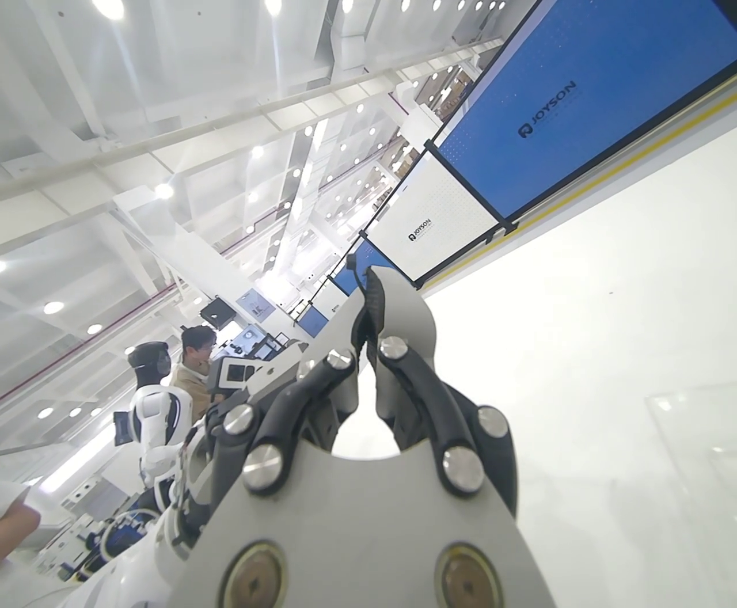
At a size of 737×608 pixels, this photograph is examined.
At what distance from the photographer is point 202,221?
197.41 inches

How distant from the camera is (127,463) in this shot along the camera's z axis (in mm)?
4374

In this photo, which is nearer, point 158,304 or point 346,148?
point 158,304

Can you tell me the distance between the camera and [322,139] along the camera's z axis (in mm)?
5630

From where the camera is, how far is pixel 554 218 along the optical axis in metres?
1.71

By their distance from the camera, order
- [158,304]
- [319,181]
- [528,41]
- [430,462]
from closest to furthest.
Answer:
1. [430,462]
2. [528,41]
3. [158,304]
4. [319,181]

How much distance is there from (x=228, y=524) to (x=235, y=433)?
2.0 centimetres

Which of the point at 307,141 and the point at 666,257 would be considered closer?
the point at 666,257

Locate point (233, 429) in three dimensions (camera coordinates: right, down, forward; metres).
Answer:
(-0.037, 0.037, 0.069)

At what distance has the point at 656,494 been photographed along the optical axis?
0.460 feet

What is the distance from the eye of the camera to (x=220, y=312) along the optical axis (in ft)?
14.00

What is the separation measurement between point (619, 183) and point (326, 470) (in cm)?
202.1

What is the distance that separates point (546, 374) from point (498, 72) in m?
2.16

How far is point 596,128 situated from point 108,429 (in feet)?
26.14

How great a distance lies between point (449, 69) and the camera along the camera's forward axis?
21.459 ft

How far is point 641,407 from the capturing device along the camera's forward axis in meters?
0.17

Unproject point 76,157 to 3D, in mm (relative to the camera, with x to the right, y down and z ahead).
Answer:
(-3662, -1637, 3125)
